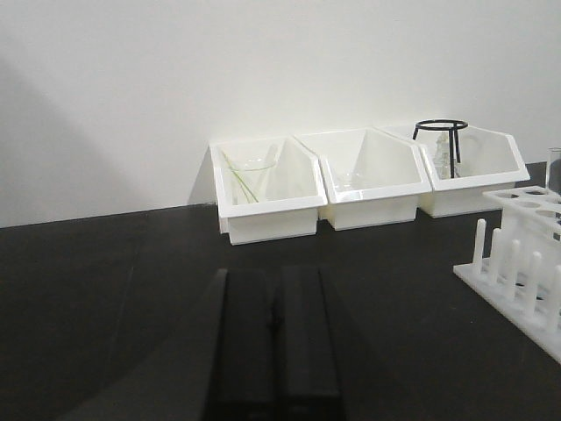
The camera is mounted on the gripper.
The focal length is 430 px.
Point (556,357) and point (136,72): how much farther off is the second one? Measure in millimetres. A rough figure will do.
361
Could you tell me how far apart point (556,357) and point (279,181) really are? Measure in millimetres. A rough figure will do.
469
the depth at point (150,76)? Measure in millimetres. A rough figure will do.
737
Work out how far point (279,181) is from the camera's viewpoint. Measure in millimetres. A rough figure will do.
747
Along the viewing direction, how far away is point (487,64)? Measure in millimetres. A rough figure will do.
839
